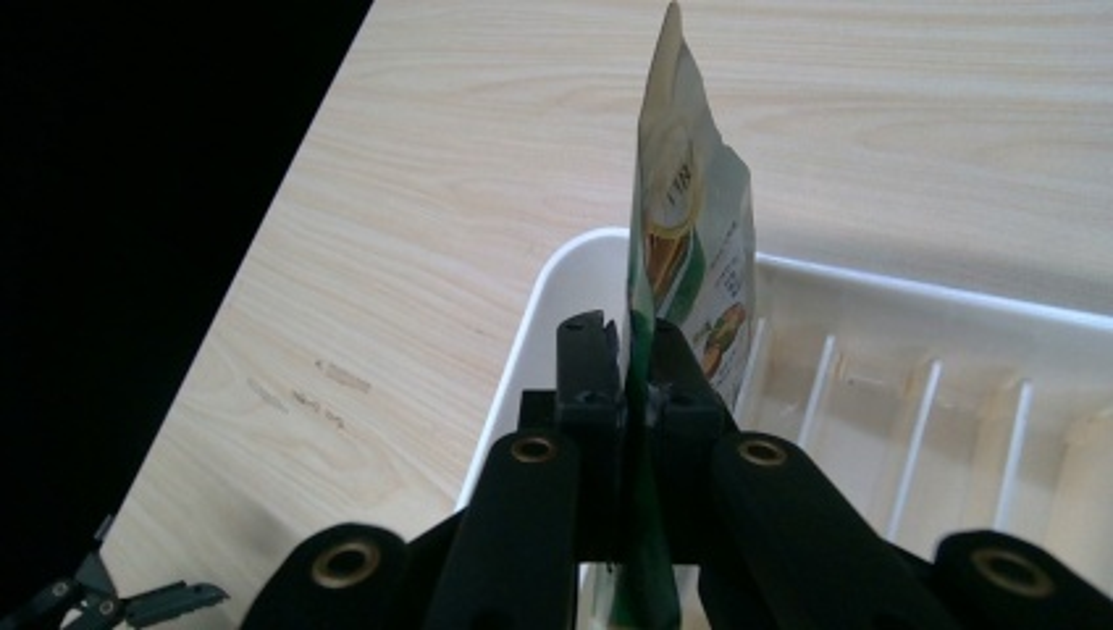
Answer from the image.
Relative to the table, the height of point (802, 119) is 0.000 m.
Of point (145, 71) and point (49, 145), point (49, 145) is higher.
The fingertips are 0.147 m off the table.
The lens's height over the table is 0.250 m.
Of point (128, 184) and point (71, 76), point (71, 76) is higher.
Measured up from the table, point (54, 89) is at 0.092 m.
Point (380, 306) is 0.000 m above the table.
